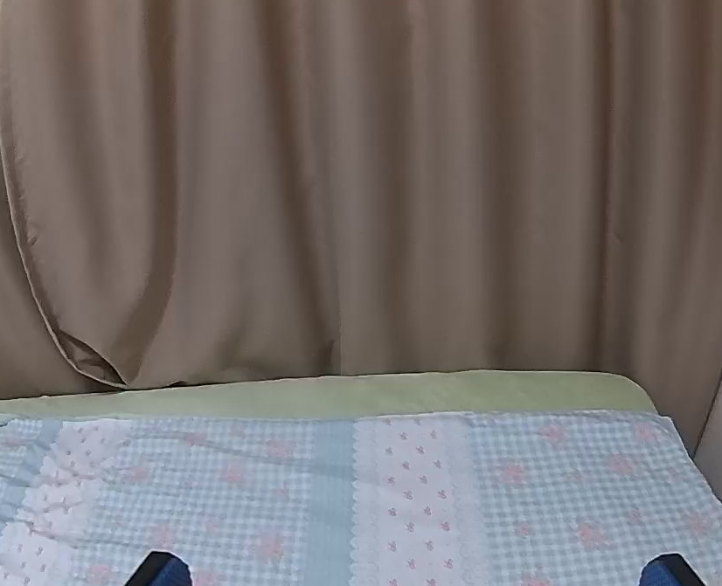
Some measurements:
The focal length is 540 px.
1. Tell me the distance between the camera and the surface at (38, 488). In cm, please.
About 76.1 cm
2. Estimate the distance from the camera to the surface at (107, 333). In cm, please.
About 95.5 cm
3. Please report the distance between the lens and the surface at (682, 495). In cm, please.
About 63.3 cm
